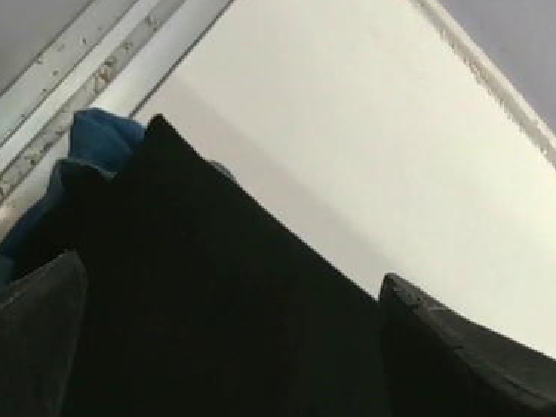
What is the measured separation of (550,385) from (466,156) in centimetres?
34.1

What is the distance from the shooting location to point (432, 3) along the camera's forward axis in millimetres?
394

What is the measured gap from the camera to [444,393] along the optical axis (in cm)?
10.0

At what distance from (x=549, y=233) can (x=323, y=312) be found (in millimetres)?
293

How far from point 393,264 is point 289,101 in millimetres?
123

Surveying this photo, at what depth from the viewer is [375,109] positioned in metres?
0.37

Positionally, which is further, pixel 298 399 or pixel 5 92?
pixel 5 92

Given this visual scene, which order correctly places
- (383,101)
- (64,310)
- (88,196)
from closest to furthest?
(64,310) < (88,196) < (383,101)

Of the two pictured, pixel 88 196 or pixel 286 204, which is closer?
pixel 88 196

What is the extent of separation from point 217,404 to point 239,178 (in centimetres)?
16.1

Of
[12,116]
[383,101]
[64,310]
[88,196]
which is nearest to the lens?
[64,310]

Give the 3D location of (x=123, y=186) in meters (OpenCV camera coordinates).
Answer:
(-0.053, -0.008, 0.198)

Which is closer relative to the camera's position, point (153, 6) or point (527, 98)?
point (153, 6)

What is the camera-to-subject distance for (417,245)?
383mm

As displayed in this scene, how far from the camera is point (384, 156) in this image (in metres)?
0.37

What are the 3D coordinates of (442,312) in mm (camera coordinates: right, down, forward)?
(32, 20, 114)

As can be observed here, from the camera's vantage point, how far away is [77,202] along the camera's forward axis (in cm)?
19.2

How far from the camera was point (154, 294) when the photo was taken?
0.18 m

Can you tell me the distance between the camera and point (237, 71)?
332 mm

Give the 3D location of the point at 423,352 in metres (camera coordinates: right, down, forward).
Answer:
(0.027, 0.027, 0.111)

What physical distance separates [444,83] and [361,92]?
66 millimetres

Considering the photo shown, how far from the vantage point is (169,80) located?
31.6cm

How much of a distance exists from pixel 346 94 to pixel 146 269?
21.9 centimetres
